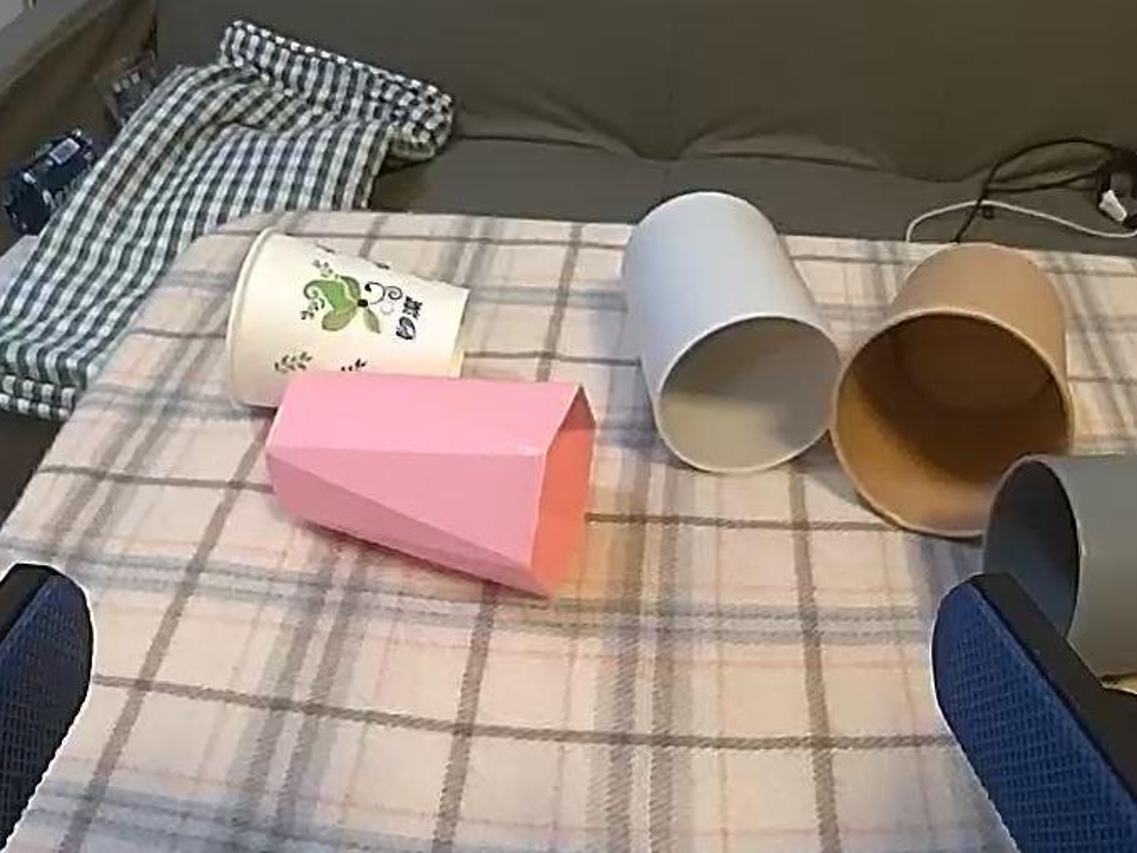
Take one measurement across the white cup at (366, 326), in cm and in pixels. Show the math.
Real span ≈ 8.2 cm
Edges: (230, 314), (460, 335)
Span in the image = √((460 - 230)² + (335 - 314)²) = 231 px
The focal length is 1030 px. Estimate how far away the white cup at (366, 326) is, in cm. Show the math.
Distance = focal length × real span / span in the image = 1030 × 8.2 / 231 = 36.6 cm
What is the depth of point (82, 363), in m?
0.713
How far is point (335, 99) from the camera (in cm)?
103.0
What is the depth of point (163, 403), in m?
0.398
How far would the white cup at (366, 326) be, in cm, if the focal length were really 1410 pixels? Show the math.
Distance = focal length × real span / span in the image = 1410 × 8.2 / 231 = 50.1 cm
